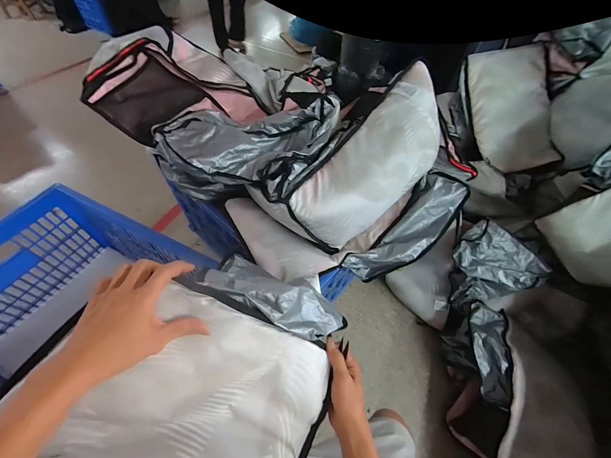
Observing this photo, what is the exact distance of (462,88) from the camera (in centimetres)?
122.7

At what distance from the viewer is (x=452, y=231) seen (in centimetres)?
108.3

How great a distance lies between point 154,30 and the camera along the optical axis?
765mm

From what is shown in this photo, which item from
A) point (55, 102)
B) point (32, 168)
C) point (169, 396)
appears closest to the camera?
point (169, 396)

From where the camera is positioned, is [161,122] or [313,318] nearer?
[313,318]

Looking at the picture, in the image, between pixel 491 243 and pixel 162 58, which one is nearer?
pixel 162 58

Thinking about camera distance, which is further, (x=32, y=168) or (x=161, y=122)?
(x=32, y=168)

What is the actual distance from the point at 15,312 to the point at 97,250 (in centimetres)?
31.8

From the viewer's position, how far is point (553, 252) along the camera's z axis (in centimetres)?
97.6

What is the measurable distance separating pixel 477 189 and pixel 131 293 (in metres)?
1.317

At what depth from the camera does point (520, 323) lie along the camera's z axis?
107.1cm

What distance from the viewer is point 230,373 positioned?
36.9 cm

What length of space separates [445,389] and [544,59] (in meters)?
1.502

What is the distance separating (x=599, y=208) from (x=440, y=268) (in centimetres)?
53.4

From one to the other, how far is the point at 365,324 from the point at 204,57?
3.979 ft

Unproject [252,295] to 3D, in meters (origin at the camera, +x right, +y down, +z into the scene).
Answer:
(-0.080, 0.101, 0.390)

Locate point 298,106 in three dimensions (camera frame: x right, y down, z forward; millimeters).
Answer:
(-19, -327, 690)

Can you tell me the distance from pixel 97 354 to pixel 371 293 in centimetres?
114.5

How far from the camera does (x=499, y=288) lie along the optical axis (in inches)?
40.28

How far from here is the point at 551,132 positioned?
1.167 meters

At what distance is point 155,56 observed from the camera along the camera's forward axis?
671 mm

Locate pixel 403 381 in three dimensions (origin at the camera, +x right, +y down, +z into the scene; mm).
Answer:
(413, 641, 1084)

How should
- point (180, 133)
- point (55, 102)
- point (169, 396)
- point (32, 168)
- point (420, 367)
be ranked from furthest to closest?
1. point (55, 102)
2. point (32, 168)
3. point (420, 367)
4. point (180, 133)
5. point (169, 396)
